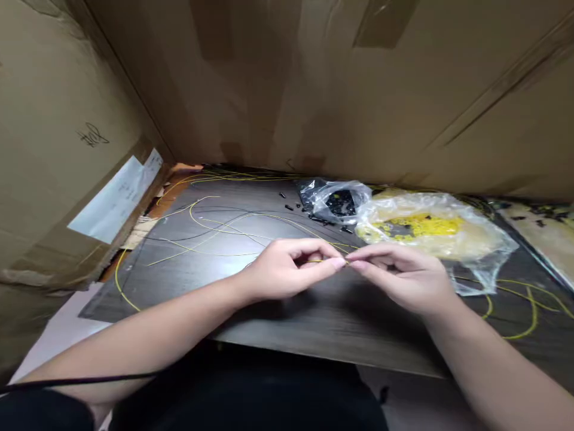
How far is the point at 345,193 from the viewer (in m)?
0.490

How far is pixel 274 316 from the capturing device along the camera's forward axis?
273 mm

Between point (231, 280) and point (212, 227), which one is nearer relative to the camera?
point (231, 280)

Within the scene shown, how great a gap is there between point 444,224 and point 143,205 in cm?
66.1

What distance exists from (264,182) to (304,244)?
0.335m

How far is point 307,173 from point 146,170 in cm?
39.0

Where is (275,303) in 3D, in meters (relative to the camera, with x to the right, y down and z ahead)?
(-0.018, 0.176, 0.286)

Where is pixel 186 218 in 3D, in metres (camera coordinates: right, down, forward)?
(-0.213, 0.007, 0.377)

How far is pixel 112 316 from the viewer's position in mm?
235

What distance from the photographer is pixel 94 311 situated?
23.8 cm

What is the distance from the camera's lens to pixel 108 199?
0.287 metres

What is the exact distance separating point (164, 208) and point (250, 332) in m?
0.363

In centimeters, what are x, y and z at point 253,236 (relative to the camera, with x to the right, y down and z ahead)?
(-6.6, 5.4, 36.4)

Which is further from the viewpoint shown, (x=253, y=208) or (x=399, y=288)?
(x=253, y=208)

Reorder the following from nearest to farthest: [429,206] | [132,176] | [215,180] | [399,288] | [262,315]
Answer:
1. [399,288]
2. [262,315]
3. [132,176]
4. [429,206]
5. [215,180]

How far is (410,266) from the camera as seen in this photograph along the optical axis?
0.213m

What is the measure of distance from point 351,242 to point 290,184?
0.240 metres

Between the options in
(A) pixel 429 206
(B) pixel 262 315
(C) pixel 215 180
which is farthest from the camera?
(C) pixel 215 180

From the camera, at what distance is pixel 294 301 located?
292 millimetres

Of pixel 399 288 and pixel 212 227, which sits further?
pixel 212 227

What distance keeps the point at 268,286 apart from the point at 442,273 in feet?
0.586

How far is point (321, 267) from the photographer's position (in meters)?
0.205

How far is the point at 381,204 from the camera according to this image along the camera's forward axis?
41.8 centimetres
